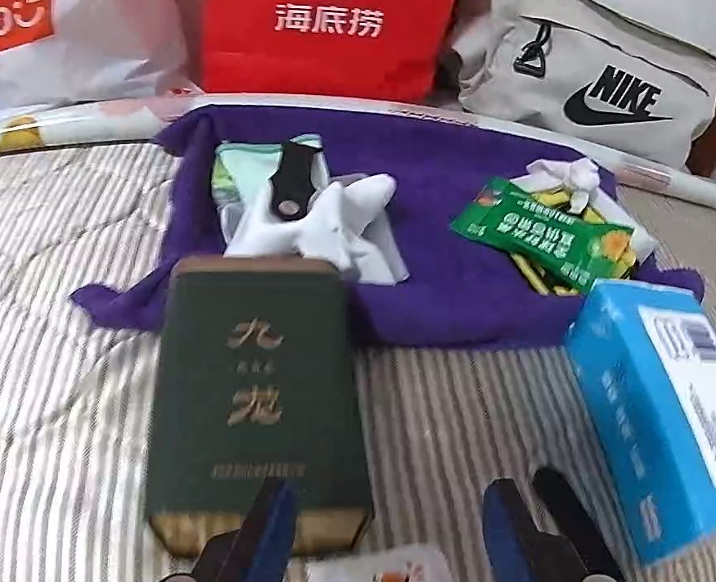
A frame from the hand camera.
- Find the purple towel. Give the pixel, then the depth in cm.
- x=446, y=303, 26.6 centimeters
- Range to the spot at pixel x=52, y=350?
- 24.6 centimeters
- Give the pixel coordinates of the dark green box.
- x=254, y=402
